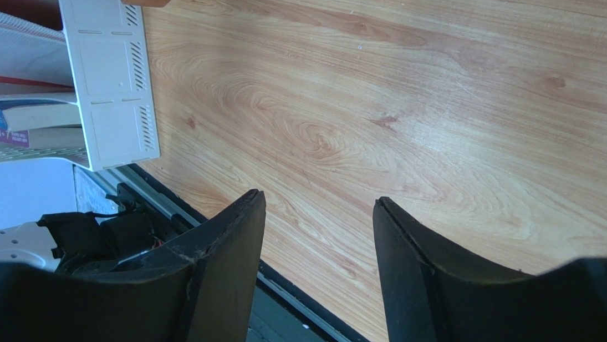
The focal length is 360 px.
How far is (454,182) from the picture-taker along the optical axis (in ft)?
0.81

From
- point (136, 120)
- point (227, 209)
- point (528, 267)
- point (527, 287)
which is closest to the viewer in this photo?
point (527, 287)

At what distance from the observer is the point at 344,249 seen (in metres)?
0.33

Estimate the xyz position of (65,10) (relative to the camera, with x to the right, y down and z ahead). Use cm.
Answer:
(-26.0, -17.5, 39.2)

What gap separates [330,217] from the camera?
331 mm

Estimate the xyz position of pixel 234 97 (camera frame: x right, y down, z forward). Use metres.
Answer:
(-0.073, -0.077, 0.378)

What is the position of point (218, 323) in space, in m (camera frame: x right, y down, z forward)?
(-0.021, 0.038, 0.091)

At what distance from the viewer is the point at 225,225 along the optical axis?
0.11m

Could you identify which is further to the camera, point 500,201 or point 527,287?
point 500,201

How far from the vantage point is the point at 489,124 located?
0.733 ft

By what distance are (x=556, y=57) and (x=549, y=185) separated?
0.07 m

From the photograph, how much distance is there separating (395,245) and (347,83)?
205 millimetres

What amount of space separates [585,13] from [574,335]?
0.21 metres

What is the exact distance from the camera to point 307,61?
0.30 meters

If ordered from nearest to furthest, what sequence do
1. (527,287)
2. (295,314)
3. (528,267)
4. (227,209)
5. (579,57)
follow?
(527,287), (227,209), (579,57), (528,267), (295,314)

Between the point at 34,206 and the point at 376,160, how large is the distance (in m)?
0.74

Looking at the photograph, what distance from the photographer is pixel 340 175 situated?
0.31 m

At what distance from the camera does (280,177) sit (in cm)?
36.3

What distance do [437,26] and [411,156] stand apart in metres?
0.09

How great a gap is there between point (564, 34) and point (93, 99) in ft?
1.51

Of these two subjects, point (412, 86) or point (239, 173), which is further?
point (239, 173)

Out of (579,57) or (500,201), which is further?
(500,201)

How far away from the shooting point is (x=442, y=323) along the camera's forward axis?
6.4cm
